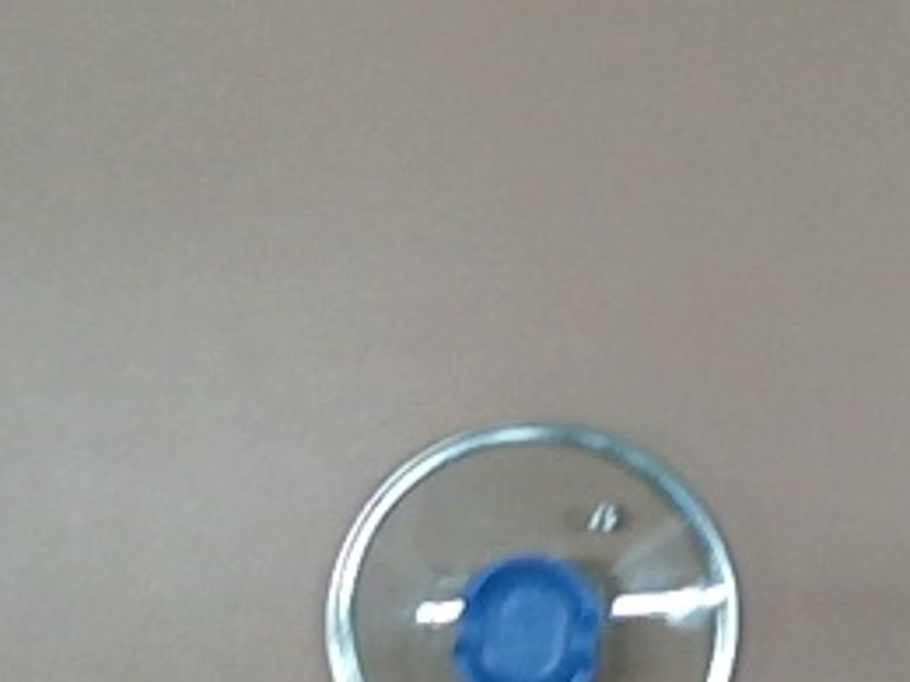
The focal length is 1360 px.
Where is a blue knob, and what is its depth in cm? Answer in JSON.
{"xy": [530, 631], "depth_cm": 52.6}
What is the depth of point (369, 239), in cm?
58.5
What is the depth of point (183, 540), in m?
0.584
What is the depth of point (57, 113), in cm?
58.7
